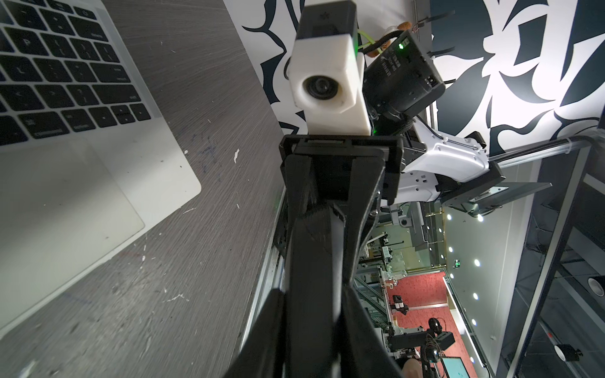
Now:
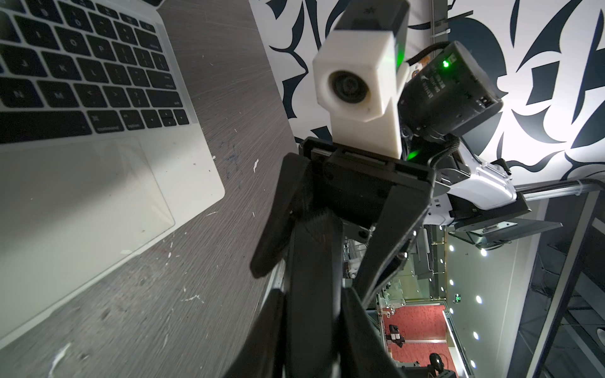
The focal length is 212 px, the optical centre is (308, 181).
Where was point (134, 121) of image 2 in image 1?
[81, 121]
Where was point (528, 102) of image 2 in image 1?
[516, 62]
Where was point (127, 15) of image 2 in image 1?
[57, 1]
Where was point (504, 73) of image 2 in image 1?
[490, 33]
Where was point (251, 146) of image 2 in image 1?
[229, 136]
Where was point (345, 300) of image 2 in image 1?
on the gripper
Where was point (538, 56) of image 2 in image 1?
[524, 10]
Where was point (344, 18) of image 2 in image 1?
moved
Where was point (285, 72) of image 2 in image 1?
[261, 53]
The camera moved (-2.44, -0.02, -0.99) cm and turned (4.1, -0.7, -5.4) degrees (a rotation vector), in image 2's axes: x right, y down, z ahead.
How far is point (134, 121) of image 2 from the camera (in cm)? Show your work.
Same point in image 1: (81, 121)
Lens distortion: small
Without the rotation = (81, 121) rotated by (-4.1, 0.7, 5.4) degrees = (97, 118)
Shift in x = 97 − 134 = -37 px
Pixels from centre = 97 − 308 = -211 px
Depth = (focal length × move right − pixels from centre × move ahead) / shift = (212 × (-2.44) − (-211) × (-0.99)) / (-37) = (-517.28 − 208.89) / (-37) = -726.17 / (-37) = 19.6 cm
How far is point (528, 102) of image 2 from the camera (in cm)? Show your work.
Same point in image 1: (516, 62)
Lens distortion: small, but non-square pixels can throw off triangulation
Depth by eye ≈ 59.1 cm
